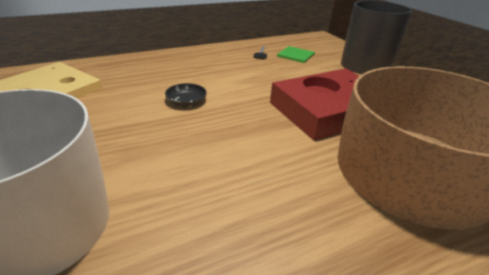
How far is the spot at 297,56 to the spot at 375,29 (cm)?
Roughly 12.5 cm

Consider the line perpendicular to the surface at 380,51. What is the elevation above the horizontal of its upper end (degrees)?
Roughly 1°

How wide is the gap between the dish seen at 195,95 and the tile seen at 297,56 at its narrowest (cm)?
Roughly 18.6 cm

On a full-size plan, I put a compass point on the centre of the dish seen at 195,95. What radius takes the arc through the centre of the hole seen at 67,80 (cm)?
Roughly 15.9 cm

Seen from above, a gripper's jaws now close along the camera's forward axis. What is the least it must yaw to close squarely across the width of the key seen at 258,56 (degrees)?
Roughly 80°

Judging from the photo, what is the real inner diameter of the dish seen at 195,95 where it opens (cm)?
Roughly 4.8 cm

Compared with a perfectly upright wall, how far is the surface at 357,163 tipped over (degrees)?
Roughly 3°

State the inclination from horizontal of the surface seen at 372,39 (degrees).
Roughly 90°

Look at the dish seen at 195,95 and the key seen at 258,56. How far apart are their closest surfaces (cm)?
Roughly 15.4 cm

